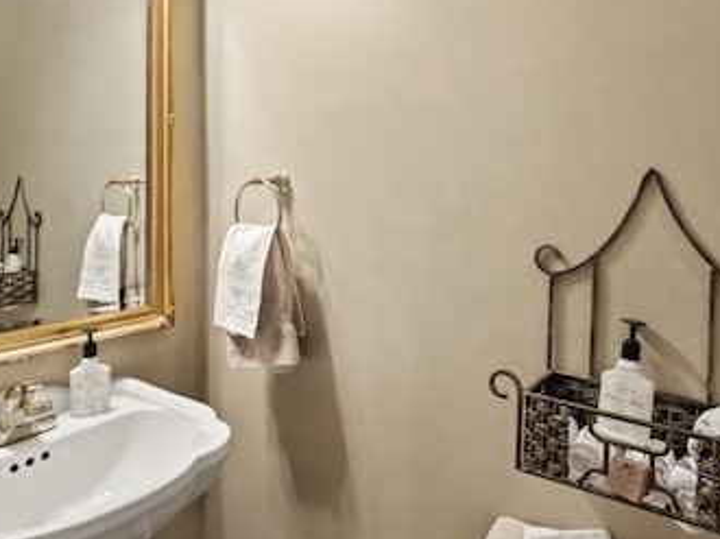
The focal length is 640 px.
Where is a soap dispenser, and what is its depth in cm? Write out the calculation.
Location: (627, 393)
Edge pixels: (622, 441), (631, 319)
Size in pixels = √((631 - 622)² + (441 - 319)²) = 122 px
True size ≈ 18.1 cm
Depth = focal length × true size / size in pixels = 640 × 18.1 / 122 = 95.0 cm
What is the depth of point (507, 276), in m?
1.148
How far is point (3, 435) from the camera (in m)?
1.188
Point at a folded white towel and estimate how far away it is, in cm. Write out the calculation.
Location: (273, 315)
Edge pixels: (262, 367), (286, 236)
Size in pixels = √((286 - 262)² + (367 - 236)²) = 133 px
True size ≈ 28.1 cm
Depth = focal length × true size / size in pixels = 640 × 28.1 / 133 = 135.2 cm
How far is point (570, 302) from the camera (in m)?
1.086
